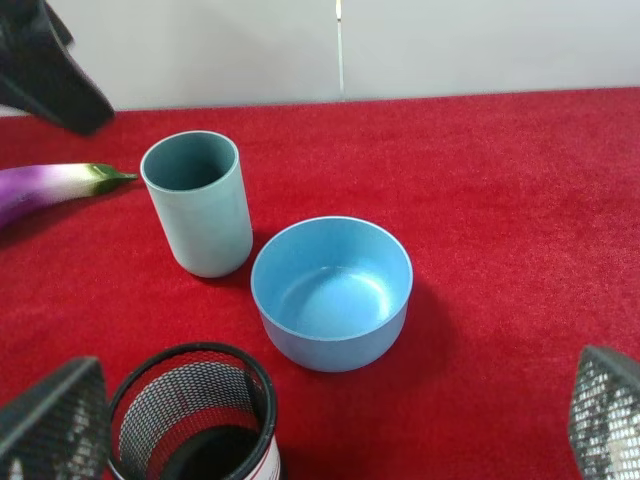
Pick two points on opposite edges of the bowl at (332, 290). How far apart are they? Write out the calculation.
True span ≈ 11.0 cm
Edges: (332, 216), (332, 371)
Span in pixels = 371 − 216 = 155 px
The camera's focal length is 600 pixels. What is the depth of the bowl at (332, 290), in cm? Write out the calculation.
Distance from the camera = focal length × true span / span in pixels = 600 × 11.0 / 155 = 42.6 cm
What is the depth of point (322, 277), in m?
0.452
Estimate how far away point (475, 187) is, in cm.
52.2
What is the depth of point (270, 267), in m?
0.419
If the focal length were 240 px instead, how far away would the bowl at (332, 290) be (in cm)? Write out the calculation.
Distance from the camera = focal length × true span / span in pixels = 240 × 11.0 / 155 = 17.0 cm
